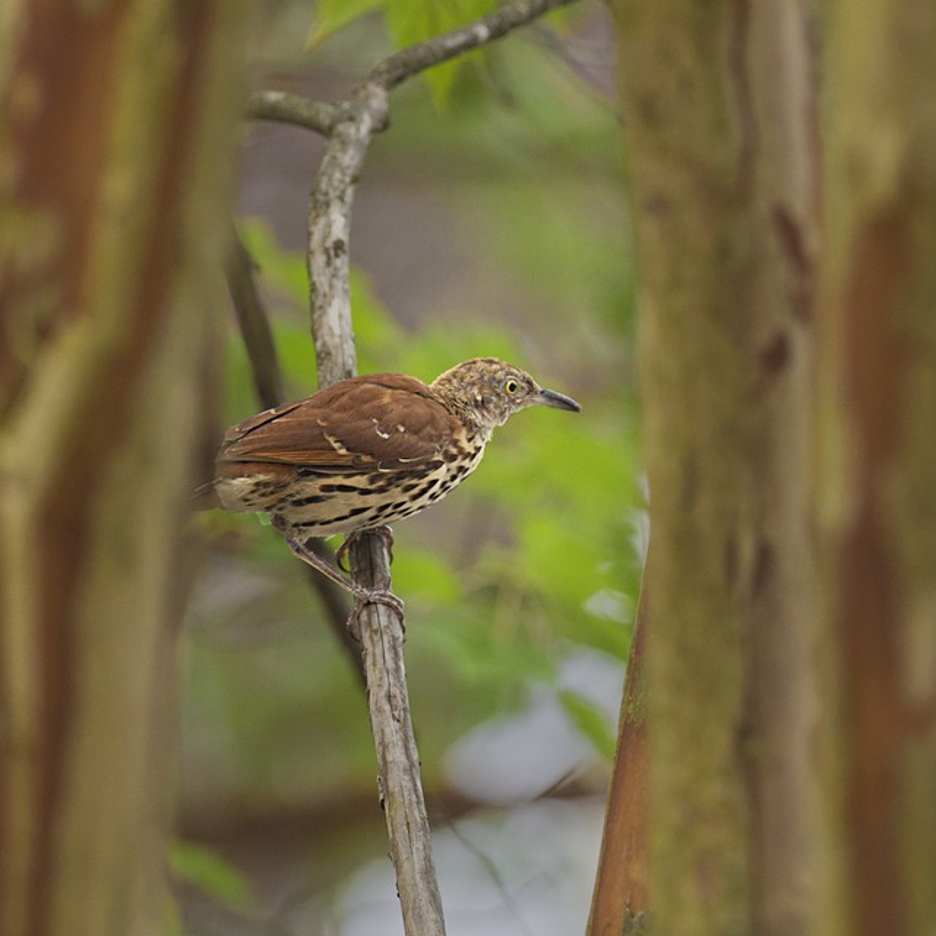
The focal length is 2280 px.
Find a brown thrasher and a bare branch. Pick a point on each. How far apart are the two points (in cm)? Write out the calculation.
Brown thrasher: pixel (367, 454), depth ≈ 102.2 cm
Bare branch: pixel (395, 748), depth ≈ 77.9 cm
Offset across the image ≈ 10.4 cm
Depth offset = 102.2 - 77.9 = 24.3 cm
Total distance = √(offset across the image² + depth offset²) = √(10.4² + 24.3²) = 26.4 cm
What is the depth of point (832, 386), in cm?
50.7
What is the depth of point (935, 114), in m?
0.498
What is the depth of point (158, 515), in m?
0.514
